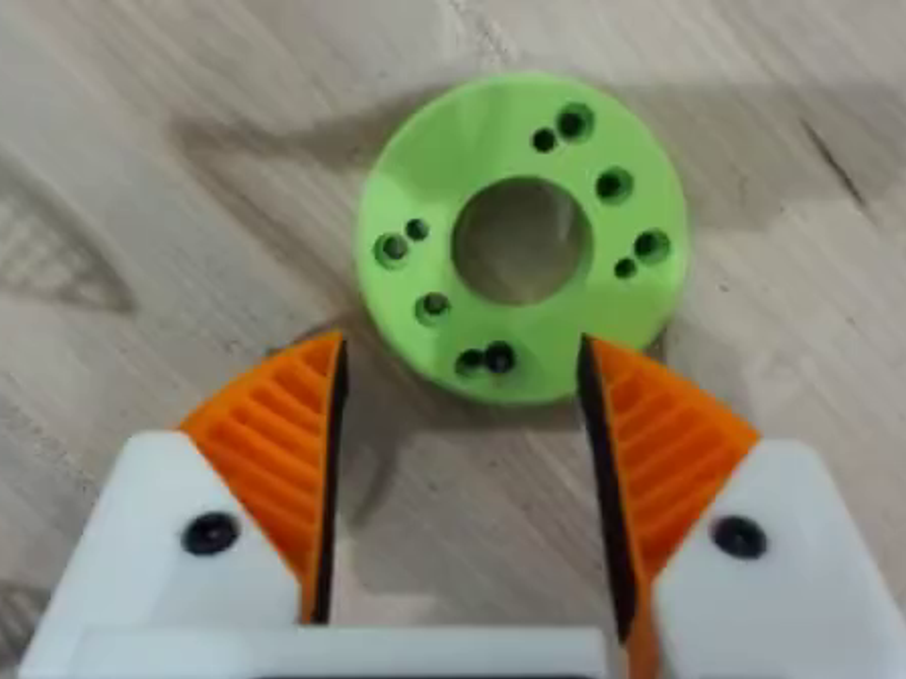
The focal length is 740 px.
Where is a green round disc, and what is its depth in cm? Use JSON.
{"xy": [493, 347], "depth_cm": 20.3}
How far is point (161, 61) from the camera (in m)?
0.209
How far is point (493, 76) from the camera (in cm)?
20.9
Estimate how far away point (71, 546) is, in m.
0.235
